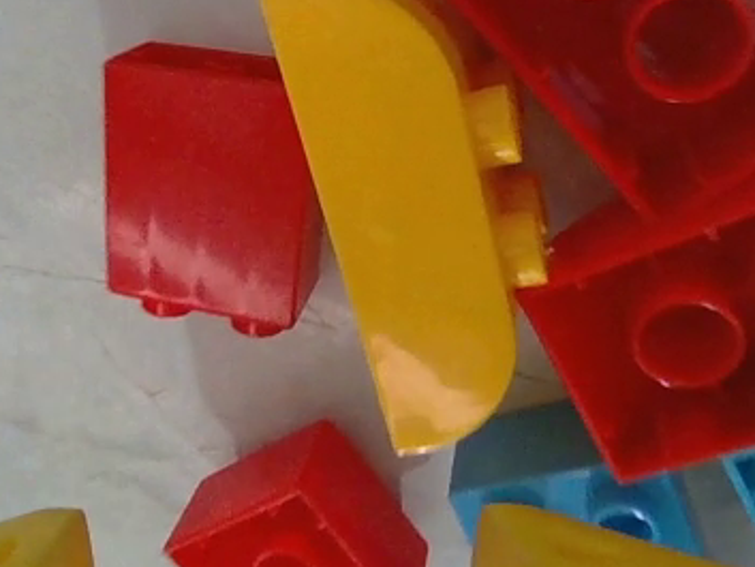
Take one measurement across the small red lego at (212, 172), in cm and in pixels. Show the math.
True size: about 4.0 cm
Opposite edges: (212, 50), (212, 313)
Apparent size = 313 - 50 = 263 px
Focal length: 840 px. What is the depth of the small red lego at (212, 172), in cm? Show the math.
Depth = focal length * true size / apparent size = 840 * 4.0 / 263 = 12.8 cm
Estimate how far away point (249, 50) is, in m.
0.129
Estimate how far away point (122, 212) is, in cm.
13.0
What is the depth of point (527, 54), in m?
0.097
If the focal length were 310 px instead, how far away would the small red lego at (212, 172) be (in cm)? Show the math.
Depth = focal length * true size / apparent size = 310 * 4.0 / 263 = 4.7 cm
